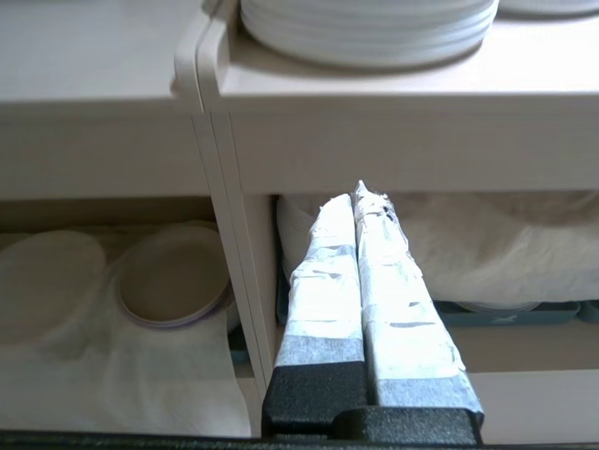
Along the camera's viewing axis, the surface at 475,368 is 629 mm out.
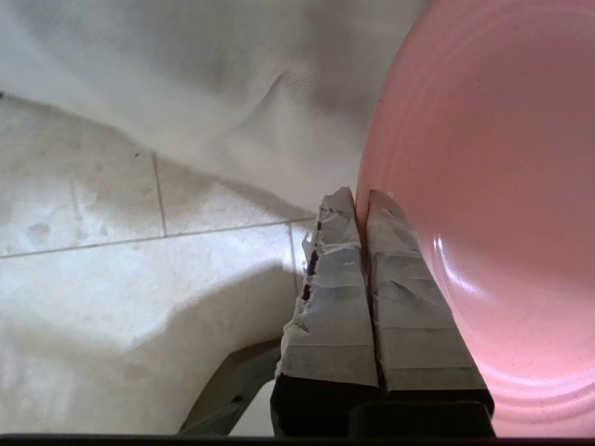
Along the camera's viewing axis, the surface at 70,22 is 134 mm out.
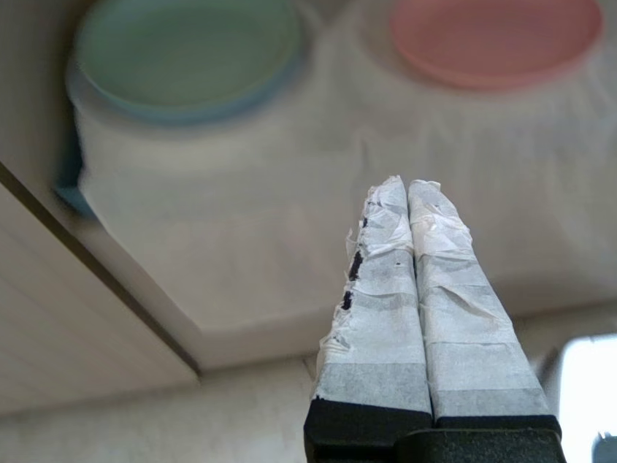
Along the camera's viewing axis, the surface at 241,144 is 405 mm out.
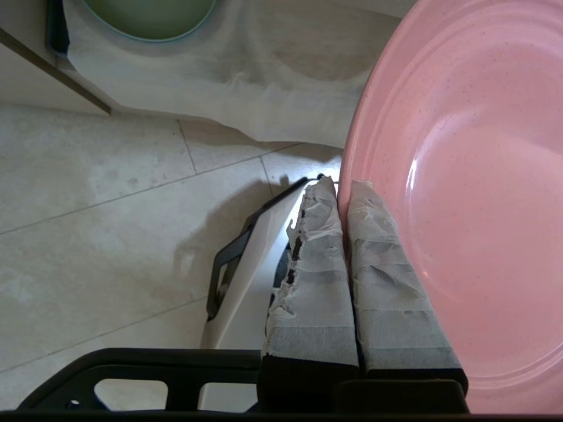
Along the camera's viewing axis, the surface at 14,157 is 988 mm out.
